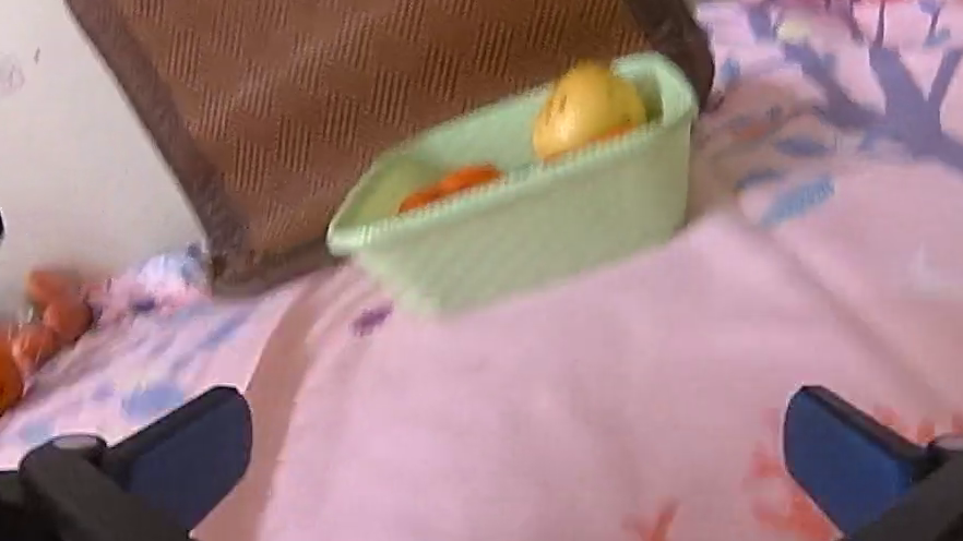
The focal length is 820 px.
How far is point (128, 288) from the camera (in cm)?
59.7
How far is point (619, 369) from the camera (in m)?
0.27
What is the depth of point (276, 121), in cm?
56.5
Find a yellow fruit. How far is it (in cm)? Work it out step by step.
Location: (590, 108)
Edge pixels: (534, 123), (633, 85)
Apparent span = √((633 - 534)² + (123 - 85)²) = 106 px
Physical span ≈ 5.6 cm
Distance from the camera = focal length · physical span / apparent span = 820 · 5.6 / 106 = 43.3 cm
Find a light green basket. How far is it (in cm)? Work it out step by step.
Location: (608, 202)
Edge pixels: (348, 256), (690, 132)
Apparent span = √((690 - 348)² + (256 - 132)²) = 364 px
Physical span ≈ 15.4 cm
Distance from the camera = focal length · physical span / apparent span = 820 · 15.4 / 364 = 34.7 cm
